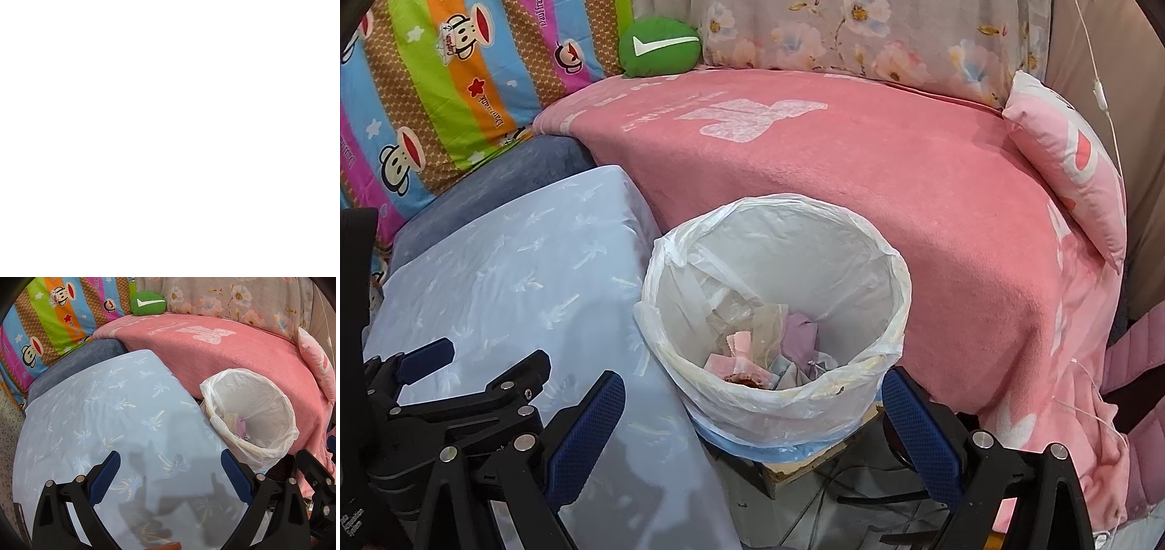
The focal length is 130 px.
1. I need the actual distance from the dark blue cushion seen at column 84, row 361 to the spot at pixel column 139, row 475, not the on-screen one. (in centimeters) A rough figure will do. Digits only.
70
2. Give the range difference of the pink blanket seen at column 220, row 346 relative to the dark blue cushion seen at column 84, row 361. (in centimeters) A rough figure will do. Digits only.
-20
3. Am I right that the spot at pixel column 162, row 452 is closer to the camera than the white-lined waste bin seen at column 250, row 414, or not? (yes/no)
Yes
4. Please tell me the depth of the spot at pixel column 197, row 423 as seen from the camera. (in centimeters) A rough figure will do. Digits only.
23
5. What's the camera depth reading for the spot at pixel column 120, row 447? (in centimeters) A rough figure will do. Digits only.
21
